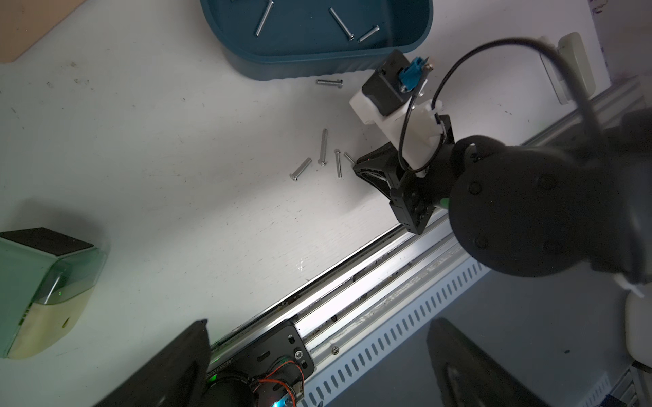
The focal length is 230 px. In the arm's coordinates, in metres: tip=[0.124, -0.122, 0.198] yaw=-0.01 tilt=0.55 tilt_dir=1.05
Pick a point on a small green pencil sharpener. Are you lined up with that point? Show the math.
Small green pencil sharpener: at (51, 266)
Going straight down, the gripper lands at: (278, 246)
Gap right in the picture: about -0.179 m
Gap up in the picture: about 0.005 m, after correcting for the viewing angle (in raw pixels, the point is below the landing spot)
Picture right, in the arm's axes = (cos(yaw), sin(yaw)) = (cos(-0.01), sin(-0.01)) = (1.000, -0.010)
Picture up, in the arm's axes = (-sin(yaw), cos(yaw)) = (0.010, 1.000)
Move = gap right * picture right + gap up * picture up = -0.179 * (1.000, -0.010) + 0.005 * (0.010, 1.000) = (-0.179, 0.007) m
Target = tip + move = (0.124, -0.122) + (-0.179, 0.007) = (-0.055, -0.115) m
Length of the move = sqrt((-0.179)^2 + 0.007^2) = 0.179 m
Lined up (within 0.02 m)? 0.179 >= 0.02, so no
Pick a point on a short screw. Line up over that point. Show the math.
Short screw: at (324, 82)
Going straight down, the gripper lands at: (278, 246)
Gap right in the picture: about 0.059 m
Gap up in the picture: about 0.193 m
Picture right, in the arm's axes = (cos(yaw), sin(yaw)) = (cos(-0.01), sin(-0.01)) = (1.000, -0.010)
Picture up, in the arm's axes = (-sin(yaw), cos(yaw)) = (0.010, 1.000)
Move = gap right * picture right + gap up * picture up = 0.059 * (1.000, -0.010) + 0.193 * (0.010, 1.000) = (0.061, 0.192) m
Target = tip + move = (0.124, -0.122) + (0.061, 0.192) = (0.185, 0.070) m
Length of the move = sqrt(0.061^2 + 0.192^2) = 0.201 m
Lined up before moving (within 0.02 m)? 0.201 >= 0.02, so no
